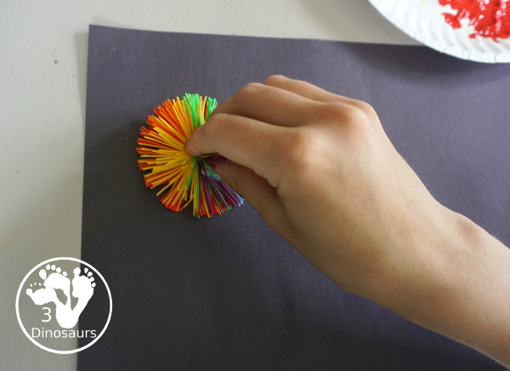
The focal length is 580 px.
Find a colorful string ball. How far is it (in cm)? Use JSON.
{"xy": [178, 163], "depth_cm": 28.8}
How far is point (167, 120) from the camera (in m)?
0.29
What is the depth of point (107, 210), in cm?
29.0
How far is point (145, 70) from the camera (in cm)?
30.1
